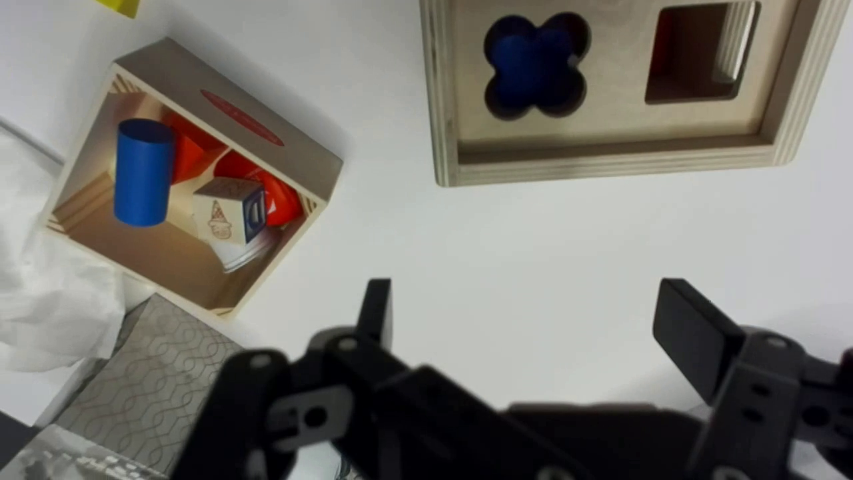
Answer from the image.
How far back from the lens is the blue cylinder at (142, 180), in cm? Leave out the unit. 28.6
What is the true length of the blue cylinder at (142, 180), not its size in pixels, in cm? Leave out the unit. 6.5
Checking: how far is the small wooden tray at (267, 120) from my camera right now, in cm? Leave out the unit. 31.2
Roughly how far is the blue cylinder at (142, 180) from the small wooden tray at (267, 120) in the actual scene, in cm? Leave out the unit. 8.1
